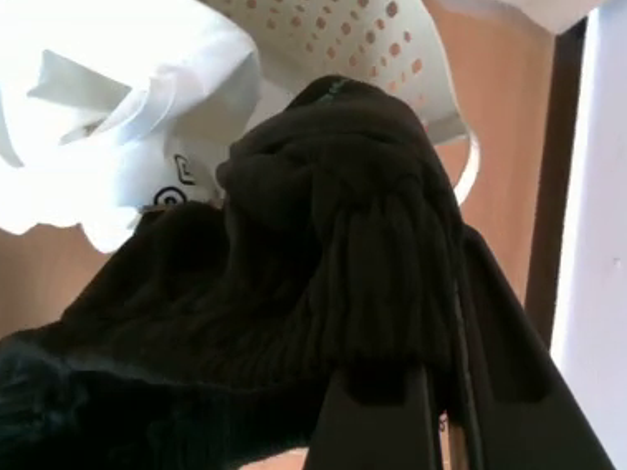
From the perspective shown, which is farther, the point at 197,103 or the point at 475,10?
the point at 475,10

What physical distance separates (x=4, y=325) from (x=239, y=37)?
51.5 cm

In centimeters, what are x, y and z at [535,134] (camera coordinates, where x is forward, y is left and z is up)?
(93.7, -40.0, 18.1)

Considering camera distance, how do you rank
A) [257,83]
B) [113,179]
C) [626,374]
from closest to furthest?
1. [113,179]
2. [257,83]
3. [626,374]

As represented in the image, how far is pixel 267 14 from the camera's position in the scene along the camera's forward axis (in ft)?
2.384

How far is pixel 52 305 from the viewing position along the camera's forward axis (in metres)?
0.781

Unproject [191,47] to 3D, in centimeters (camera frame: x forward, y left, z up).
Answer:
(51.6, 10.8, 17.0)

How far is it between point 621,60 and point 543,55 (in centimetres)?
16.9

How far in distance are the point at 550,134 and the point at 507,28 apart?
20.5 centimetres

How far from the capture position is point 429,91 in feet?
2.008

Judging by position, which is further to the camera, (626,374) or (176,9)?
(626,374)

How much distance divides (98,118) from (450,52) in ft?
2.103

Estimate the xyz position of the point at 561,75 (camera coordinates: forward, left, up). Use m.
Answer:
(0.928, -0.445, 0.287)

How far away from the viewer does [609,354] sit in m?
0.717

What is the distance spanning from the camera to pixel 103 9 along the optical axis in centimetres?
49.8

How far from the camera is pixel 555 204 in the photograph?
2.916ft

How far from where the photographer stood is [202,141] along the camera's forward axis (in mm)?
527

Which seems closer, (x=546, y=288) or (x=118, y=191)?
(x=118, y=191)

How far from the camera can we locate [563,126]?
2.954 feet

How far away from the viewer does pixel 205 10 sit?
0.523m

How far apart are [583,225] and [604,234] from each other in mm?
52

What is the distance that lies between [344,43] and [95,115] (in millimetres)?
349

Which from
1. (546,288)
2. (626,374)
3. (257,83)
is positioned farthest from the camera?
(546,288)
